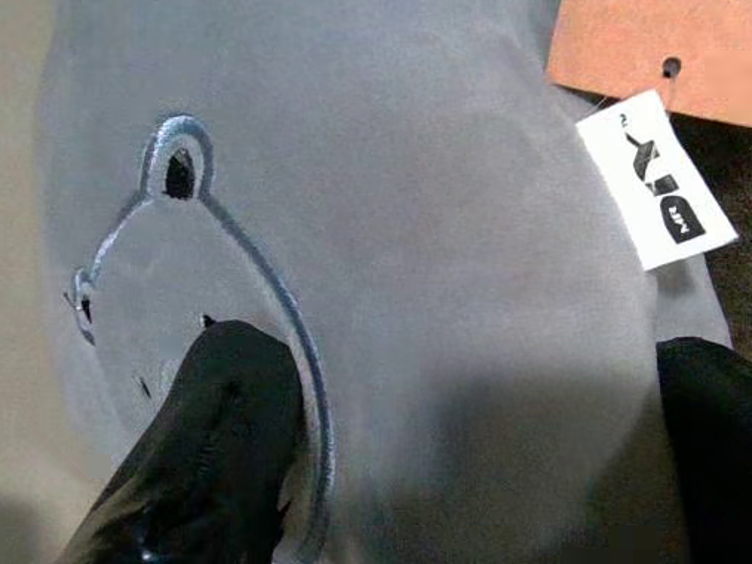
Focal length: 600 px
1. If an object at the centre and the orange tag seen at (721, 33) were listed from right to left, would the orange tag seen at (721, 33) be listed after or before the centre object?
before
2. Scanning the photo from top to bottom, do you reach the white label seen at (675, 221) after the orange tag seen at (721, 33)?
yes
